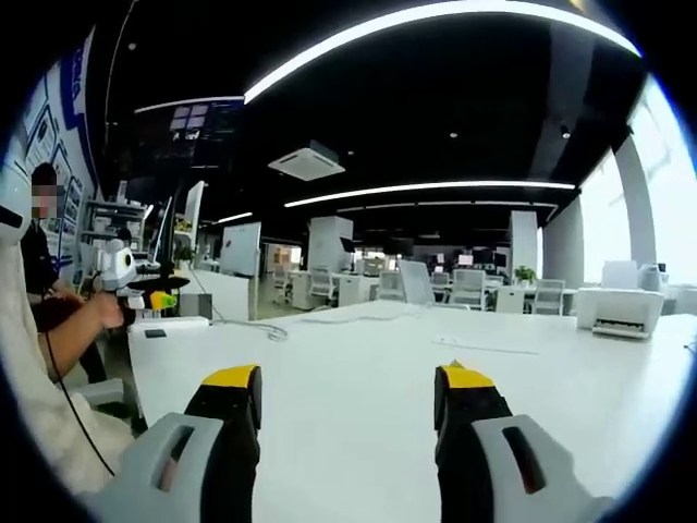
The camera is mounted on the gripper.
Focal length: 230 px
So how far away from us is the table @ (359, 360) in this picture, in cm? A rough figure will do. It's about 42cm away.
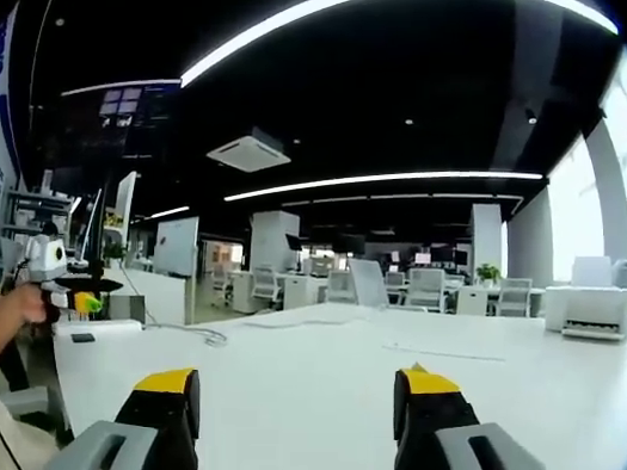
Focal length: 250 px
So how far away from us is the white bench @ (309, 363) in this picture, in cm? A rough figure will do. It's about 42cm away.
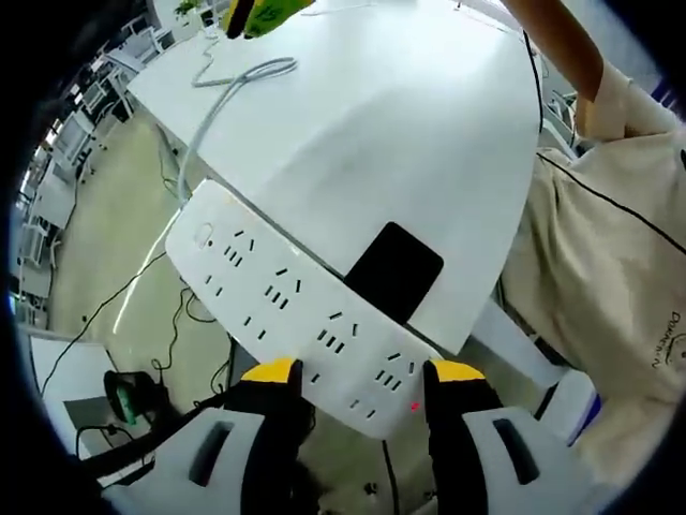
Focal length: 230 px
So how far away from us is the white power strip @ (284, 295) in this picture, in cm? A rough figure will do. It's about 13cm away.
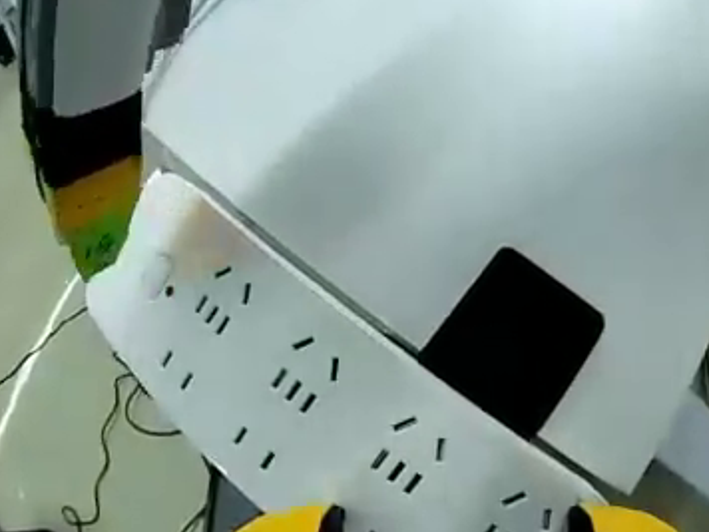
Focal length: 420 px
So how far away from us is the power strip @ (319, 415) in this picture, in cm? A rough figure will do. It's about 13cm away.
